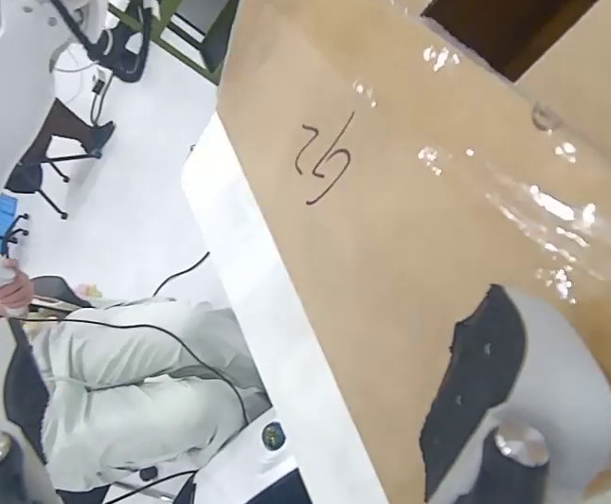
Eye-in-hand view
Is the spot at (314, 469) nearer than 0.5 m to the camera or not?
yes
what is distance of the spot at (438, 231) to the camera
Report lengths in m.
~0.164 m
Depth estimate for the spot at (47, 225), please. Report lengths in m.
~3.455 m
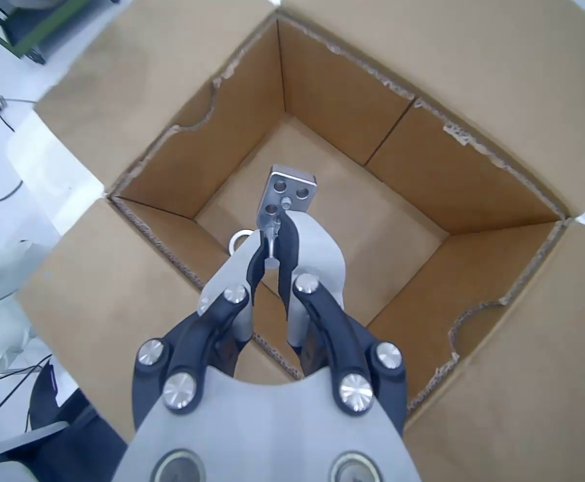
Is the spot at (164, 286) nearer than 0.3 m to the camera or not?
yes
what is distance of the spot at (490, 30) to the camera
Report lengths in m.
~0.154 m
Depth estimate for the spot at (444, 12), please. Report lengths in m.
~0.159 m
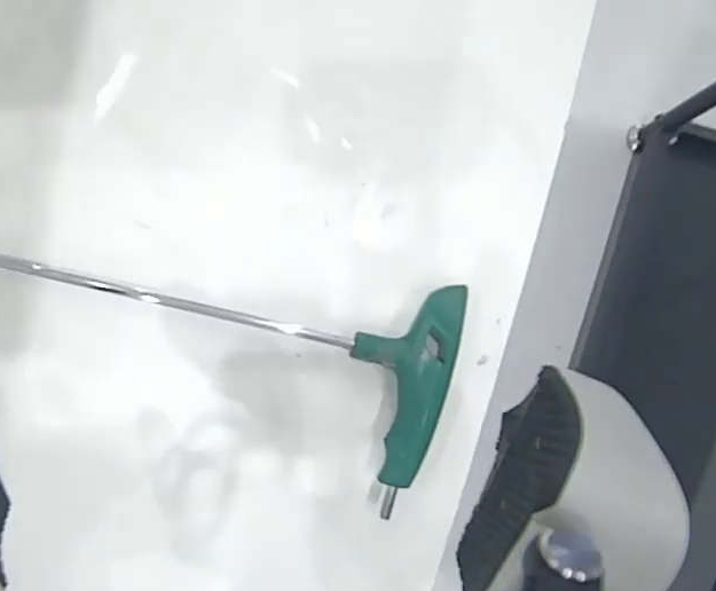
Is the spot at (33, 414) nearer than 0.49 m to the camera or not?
yes
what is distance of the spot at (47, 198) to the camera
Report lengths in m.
~0.205 m
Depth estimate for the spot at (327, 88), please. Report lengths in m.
~0.215 m
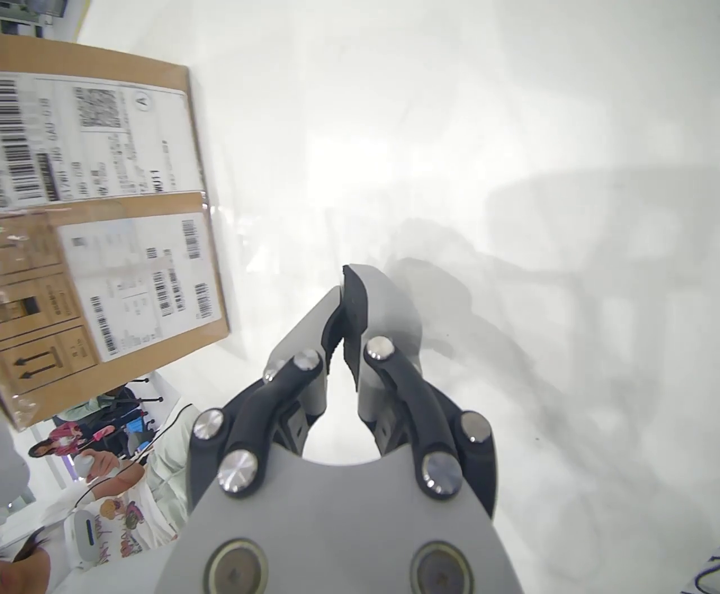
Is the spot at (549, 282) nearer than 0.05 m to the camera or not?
no
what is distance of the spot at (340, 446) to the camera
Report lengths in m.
~0.213 m
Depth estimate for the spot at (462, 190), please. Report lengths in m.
~0.105 m
